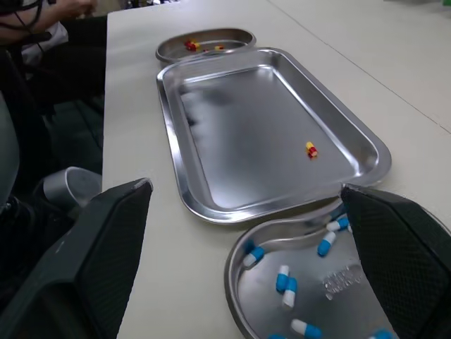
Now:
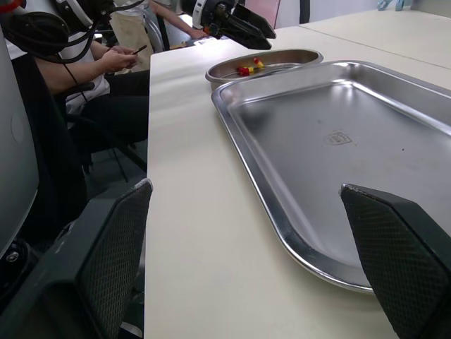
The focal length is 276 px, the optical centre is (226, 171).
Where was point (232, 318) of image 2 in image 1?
[152, 237]
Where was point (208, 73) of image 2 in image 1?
[158, 50]
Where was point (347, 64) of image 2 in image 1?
[270, 51]
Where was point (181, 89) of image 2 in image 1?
[134, 61]
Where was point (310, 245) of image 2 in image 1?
[195, 198]
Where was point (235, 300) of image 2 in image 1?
[155, 228]
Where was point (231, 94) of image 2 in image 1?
[173, 76]
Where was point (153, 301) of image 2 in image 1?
hidden
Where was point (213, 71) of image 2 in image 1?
[162, 48]
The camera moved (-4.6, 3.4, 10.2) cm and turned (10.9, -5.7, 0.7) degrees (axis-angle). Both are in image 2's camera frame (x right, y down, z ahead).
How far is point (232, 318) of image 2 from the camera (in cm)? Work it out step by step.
In image 1: (152, 237)
Lens distortion: small
Without the rotation = (152, 237) rotated by (-10.9, 5.7, -0.7) degrees = (178, 295)
Shift in x = 178 − 232 = -54 px
Pixels from centre = 178 − 226 = -48 px
Depth = (focal length × move right − pixels from centre × move ahead) ÷ shift = (276 × (-4.6) − (-48) × 10.2) ÷ (-54) = (-1269.6 − (-489.6)) ÷ (-54) = -780 ÷ (-54) = 14.4 cm
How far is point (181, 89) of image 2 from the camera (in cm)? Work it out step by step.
In image 1: (134, 61)
Lens distortion: small
Without the rotation = (134, 61) rotated by (-10.9, 5.7, -0.7) degrees = (167, 121)
Shift in y = 121 − 89 = 32 px
Pixels from centre = 121 − 171 = -50 px
Depth = (focal length × move down − pixels from centre × move ahead) ÷ shift = (276 × 3.4 − (-50) × 10.2) ÷ 32 = (938.4 − (-510)) ÷ 32 = 1448.4 ÷ 32 = 45.3 cm
